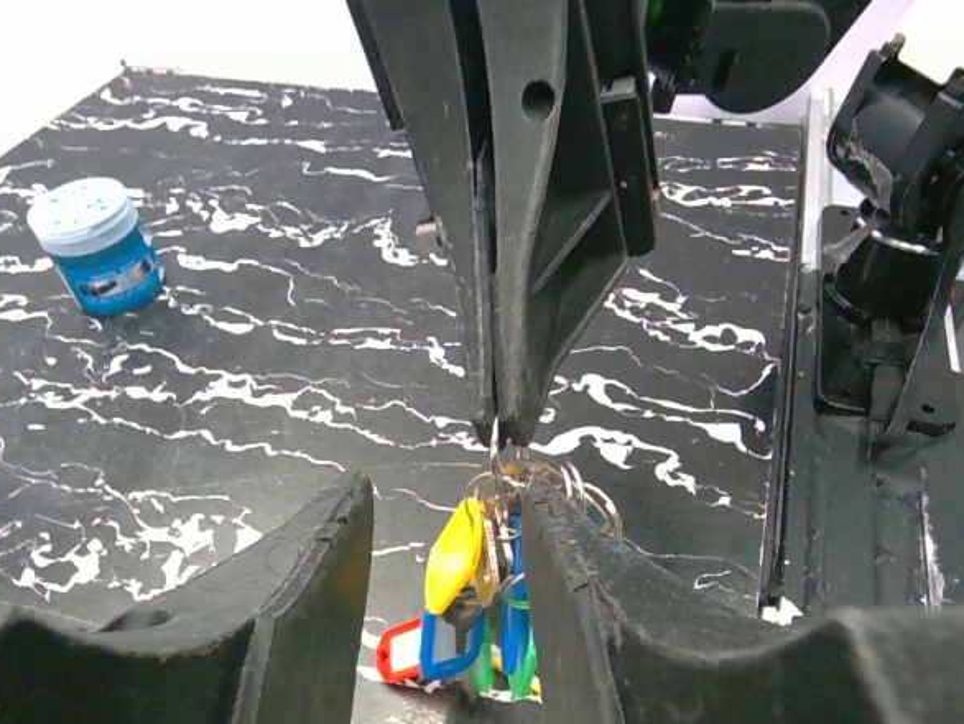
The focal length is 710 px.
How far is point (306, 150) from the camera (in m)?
0.633
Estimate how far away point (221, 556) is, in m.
0.355
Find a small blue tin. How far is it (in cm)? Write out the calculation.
Location: (83, 218)
Opposite edges: (66, 185), (128, 310)
Size in the image = √((128 - 66)² + (310 - 185)²) = 140 px
Physical size ≈ 9.0 cm
Depth = focal length × physical size / size in the image = 710 × 9.0 / 140 = 45.6 cm
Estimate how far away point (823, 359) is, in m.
0.408
